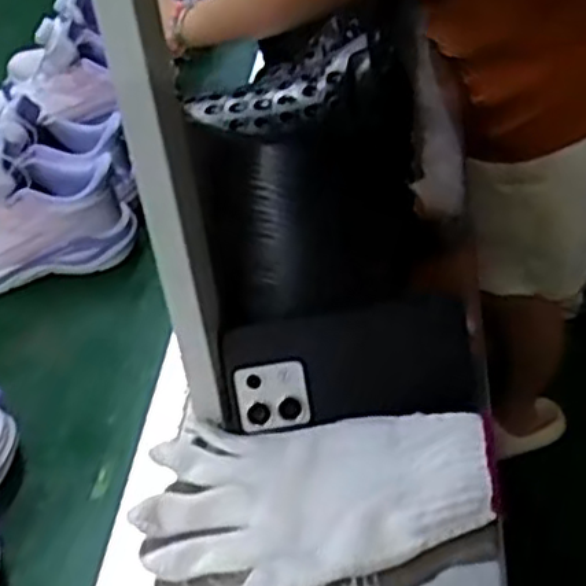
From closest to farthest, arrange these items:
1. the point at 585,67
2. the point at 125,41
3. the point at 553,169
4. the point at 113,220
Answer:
the point at 125,41, the point at 113,220, the point at 585,67, the point at 553,169

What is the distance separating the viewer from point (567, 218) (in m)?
1.037

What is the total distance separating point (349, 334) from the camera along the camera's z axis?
1.925 feet

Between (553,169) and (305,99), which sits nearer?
(305,99)

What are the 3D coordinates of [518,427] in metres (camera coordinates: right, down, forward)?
(0.378, 0.223, 1.492)

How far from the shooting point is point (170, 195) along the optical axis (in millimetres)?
468

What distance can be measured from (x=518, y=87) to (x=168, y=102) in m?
0.594

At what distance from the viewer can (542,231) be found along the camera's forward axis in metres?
1.055

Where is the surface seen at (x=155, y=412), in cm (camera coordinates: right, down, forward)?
(-9.9, 8.5, 62.6)

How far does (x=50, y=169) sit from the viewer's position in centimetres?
76.6

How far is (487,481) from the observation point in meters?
0.511

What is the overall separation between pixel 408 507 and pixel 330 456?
0.209 feet

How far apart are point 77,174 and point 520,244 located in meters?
0.572

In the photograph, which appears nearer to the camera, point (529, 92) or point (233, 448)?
point (233, 448)

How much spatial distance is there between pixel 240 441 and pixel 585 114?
1.933 ft

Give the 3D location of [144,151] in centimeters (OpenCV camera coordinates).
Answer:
(-7.9, -7.5, 44.8)

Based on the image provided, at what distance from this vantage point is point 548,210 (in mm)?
1031

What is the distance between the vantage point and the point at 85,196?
0.730 m

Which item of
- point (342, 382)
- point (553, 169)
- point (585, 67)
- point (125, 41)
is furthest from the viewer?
point (553, 169)

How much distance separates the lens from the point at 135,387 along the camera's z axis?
67.6cm

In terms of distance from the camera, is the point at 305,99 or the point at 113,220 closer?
the point at 305,99

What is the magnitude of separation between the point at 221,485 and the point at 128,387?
0.536 feet

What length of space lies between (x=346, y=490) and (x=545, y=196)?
1.972 feet
